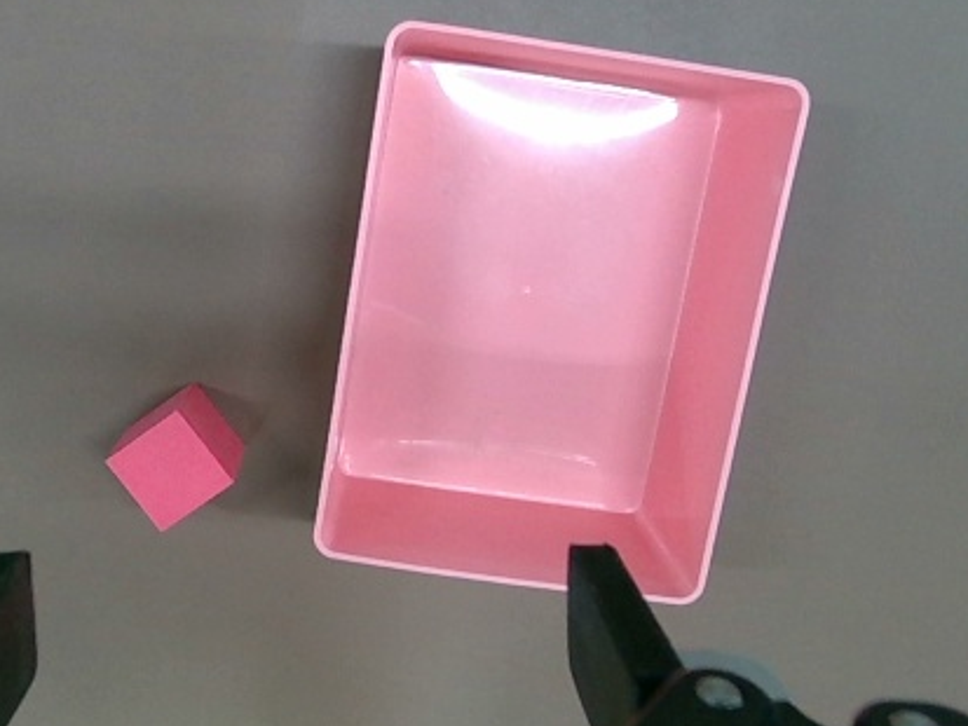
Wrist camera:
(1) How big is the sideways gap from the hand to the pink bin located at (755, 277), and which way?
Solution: right: 9.7 in
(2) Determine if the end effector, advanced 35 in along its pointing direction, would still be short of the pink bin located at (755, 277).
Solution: no
